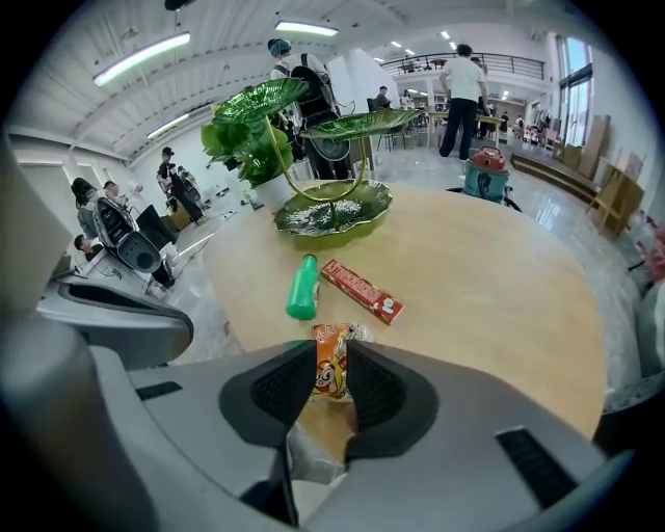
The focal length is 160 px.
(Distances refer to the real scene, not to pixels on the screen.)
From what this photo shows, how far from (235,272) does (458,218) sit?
443mm

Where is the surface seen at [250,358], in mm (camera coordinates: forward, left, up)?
(61, 37, -44)

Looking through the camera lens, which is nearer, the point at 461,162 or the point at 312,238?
the point at 312,238

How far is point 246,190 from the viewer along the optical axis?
233.5 cm

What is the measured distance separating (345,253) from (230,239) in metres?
0.366

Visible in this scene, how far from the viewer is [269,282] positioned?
0.244m

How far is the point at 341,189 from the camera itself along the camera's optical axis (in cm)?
38.1

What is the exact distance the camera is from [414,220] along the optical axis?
0.855 feet

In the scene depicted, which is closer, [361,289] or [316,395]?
[316,395]

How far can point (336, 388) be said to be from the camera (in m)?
0.099

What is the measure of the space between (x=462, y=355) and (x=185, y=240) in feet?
11.428

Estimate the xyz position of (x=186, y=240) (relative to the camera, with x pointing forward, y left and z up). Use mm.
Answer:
(2177, 2564, 415)

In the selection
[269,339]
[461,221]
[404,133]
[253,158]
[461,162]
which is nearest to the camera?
[269,339]

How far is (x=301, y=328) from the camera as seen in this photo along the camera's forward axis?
175 millimetres

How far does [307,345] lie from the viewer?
0.096 metres

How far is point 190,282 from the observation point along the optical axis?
1204mm

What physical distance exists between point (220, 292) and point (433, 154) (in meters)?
3.336
